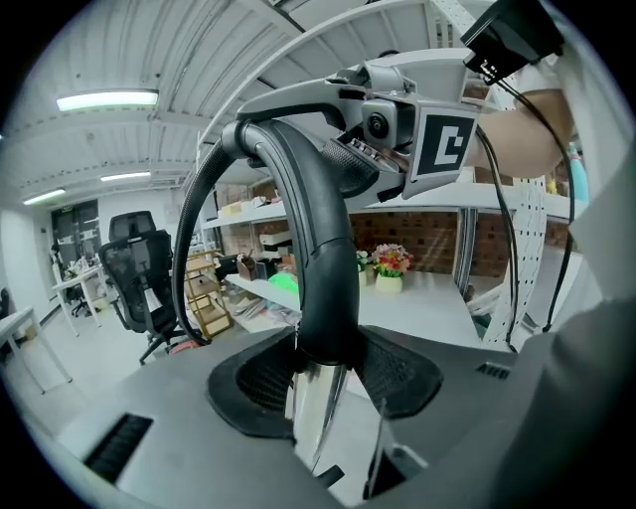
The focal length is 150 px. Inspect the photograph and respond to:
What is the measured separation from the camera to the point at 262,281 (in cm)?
85.8

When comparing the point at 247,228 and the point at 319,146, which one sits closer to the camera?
the point at 319,146

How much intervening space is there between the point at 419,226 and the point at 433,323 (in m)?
0.635

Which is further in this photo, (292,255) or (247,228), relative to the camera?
(247,228)

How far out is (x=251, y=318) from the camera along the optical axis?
113.9 cm

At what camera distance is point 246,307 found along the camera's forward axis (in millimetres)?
1211

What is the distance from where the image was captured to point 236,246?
2.171m

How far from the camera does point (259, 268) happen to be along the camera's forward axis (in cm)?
86.7

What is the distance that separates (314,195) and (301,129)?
0.835 meters

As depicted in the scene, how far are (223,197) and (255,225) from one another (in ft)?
3.599

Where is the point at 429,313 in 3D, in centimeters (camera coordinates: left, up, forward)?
(-40.0, -22.6, 46.3)

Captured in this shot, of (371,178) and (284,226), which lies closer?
(371,178)

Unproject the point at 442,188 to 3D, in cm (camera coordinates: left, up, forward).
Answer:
(-27.4, 14.5, 27.0)

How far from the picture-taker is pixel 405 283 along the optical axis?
698 millimetres

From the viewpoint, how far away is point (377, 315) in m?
0.511

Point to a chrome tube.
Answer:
(313, 411)

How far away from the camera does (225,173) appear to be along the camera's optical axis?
3.407ft

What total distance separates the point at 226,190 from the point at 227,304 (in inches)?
70.87
